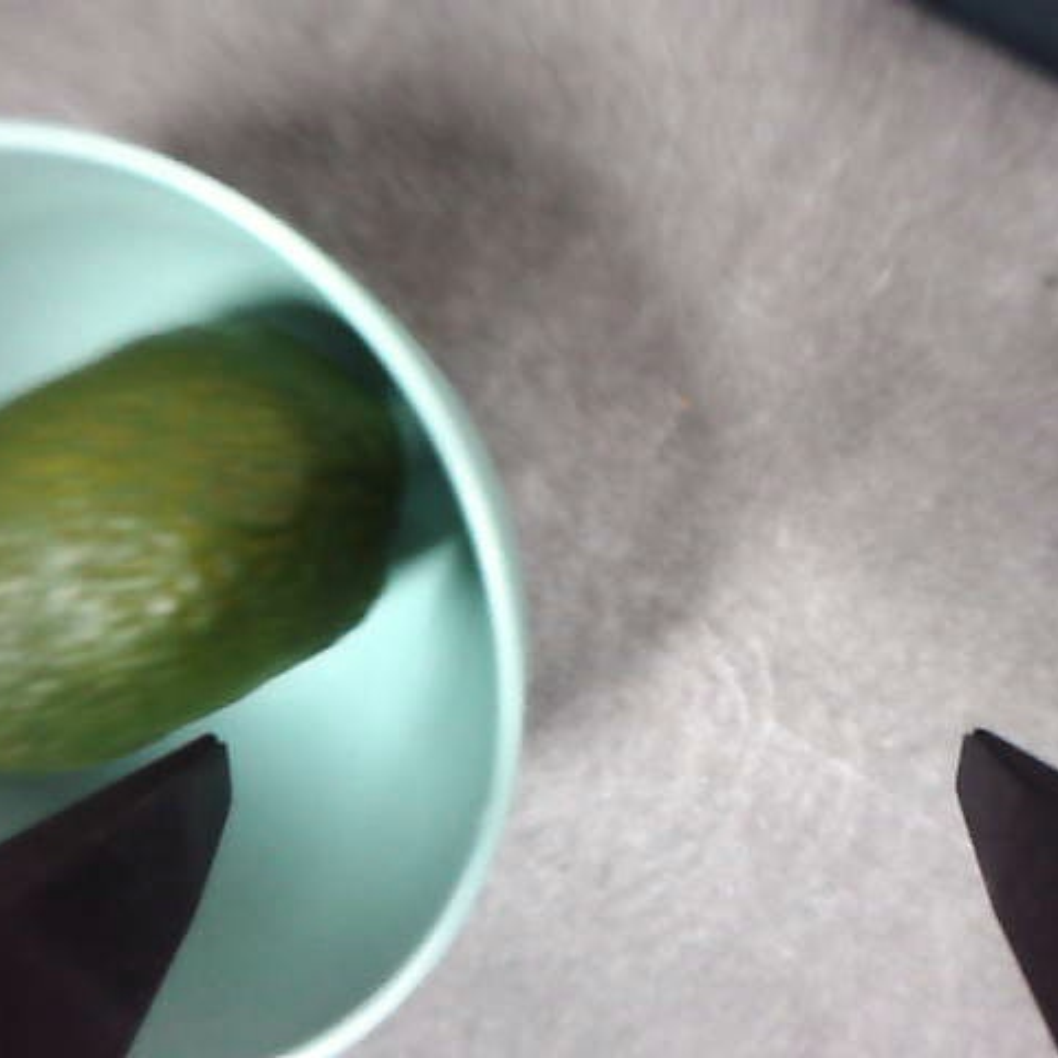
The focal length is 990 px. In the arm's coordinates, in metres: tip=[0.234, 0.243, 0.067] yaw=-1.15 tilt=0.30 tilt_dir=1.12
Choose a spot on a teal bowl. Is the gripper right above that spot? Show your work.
Teal bowl: pixel (492, 598)
Where the gripper would land: (650, 663)
Error right in the image ~ -0.011 m
Error up in the image ~ 0.022 m
Image right, in the arm's axes = (cos(yaw), sin(yaw)) = (cos(-1.15), sin(-1.15)) = (0.408, -0.913)
Image up, in the arm's axes = (-sin(yaw), cos(yaw)) = (0.913, 0.408)
Move = error right * image right + error up * image up = -0.011 * (0.408, -0.913) + 0.022 * (0.913, 0.408) = (0.016, 0.019) m
Target = tip + move = (0.234, 0.243) + (0.016, 0.019) = (0.250, 0.262) m
Length of the move = sqrt(0.016**2 + 0.019**2) = 0.025 m
Lined up (within 0.02 m)? 0.025 >= 0.02, so no
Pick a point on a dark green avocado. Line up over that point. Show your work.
Dark green avocado: pixel (135, 571)
Where the gripper would land: (650, 663)
Error right in the image ~ -0.056 m
Error up in the image ~ 0.023 m
Image right, in the arm's axes = (cos(yaw), sin(yaw)) = (cos(-1.15), sin(-1.15)) = (0.408, -0.913)
Image up, in the arm's axes = (-sin(yaw), cos(yaw)) = (0.913, 0.408)
Move = error right * image right + error up * image up = -0.056 * (0.408, -0.913) + 0.023 * (0.913, 0.408) = (-0.002, 0.061) m
Target = tip + move = (0.234, 0.243) + (-0.002, 0.061) = (0.232, 0.304) m
Length of the move = sqrt((-0.002)**2 + 0.061**2) = 0.061 m
Lined up before the move (within 0.02 m)? 0.061 >= 0.02, so no
